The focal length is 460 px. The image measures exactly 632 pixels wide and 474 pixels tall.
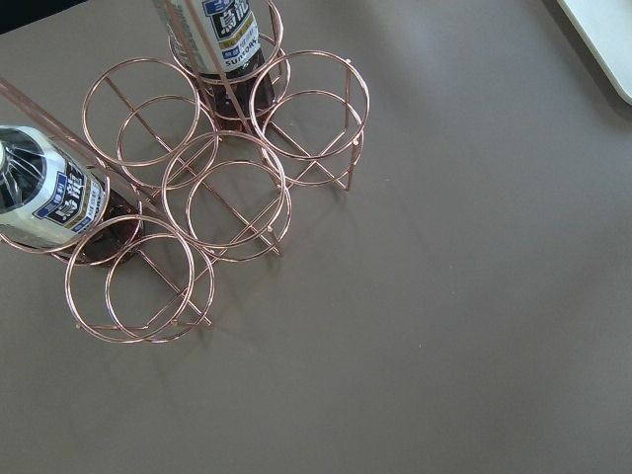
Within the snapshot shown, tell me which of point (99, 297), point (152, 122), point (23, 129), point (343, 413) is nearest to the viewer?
point (23, 129)

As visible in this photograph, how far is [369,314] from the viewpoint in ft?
1.350

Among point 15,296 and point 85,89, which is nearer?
point 15,296

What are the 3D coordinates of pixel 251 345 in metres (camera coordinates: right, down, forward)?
(-0.058, 0.094, 0.408)

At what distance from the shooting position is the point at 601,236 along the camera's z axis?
0.423 meters

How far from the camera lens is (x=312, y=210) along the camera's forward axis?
43.4 cm

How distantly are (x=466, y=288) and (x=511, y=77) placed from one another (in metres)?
0.220

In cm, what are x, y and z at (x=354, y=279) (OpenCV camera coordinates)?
(3.4, 3.7, 41.9)

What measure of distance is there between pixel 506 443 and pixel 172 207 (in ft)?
1.191

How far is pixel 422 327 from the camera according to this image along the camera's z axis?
1.339ft

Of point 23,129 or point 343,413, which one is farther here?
point 343,413

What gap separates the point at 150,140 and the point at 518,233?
1.194ft

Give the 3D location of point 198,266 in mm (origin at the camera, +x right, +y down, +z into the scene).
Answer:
(-108, 24, 424)

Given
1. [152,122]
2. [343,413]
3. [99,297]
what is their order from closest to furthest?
[343,413] < [99,297] < [152,122]

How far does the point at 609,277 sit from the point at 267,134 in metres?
0.345

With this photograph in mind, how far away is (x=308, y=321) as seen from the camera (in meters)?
0.411

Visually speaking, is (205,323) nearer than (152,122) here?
Yes

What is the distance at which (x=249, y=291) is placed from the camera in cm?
41.8

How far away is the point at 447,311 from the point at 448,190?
11.4cm

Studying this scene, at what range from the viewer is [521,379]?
0.397 metres

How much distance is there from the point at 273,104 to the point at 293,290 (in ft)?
0.574

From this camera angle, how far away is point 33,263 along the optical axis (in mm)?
427

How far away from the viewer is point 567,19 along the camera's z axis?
47.3 centimetres
